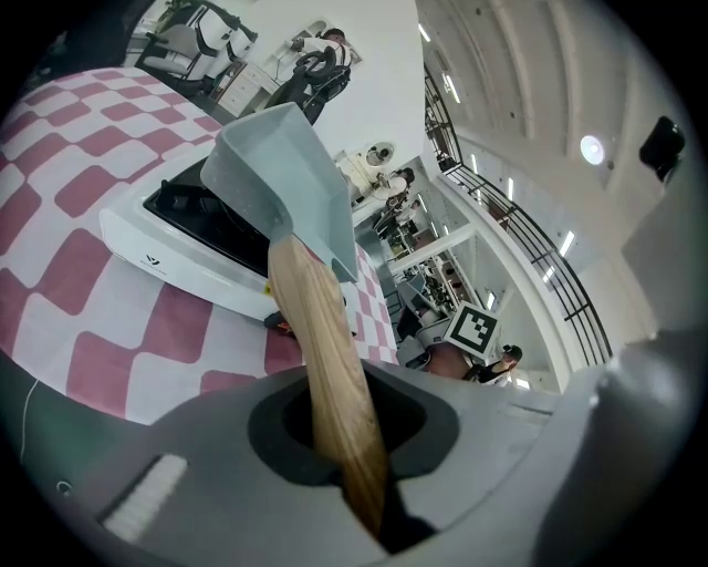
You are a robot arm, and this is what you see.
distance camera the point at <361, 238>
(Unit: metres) 3.68
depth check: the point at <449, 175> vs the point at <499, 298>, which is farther point at <449, 175>
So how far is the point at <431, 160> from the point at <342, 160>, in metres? 3.53
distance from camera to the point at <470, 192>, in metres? 4.02
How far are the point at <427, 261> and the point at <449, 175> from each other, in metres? 3.50
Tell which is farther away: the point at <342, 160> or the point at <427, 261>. point at <427, 261>
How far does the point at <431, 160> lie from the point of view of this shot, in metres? 4.19
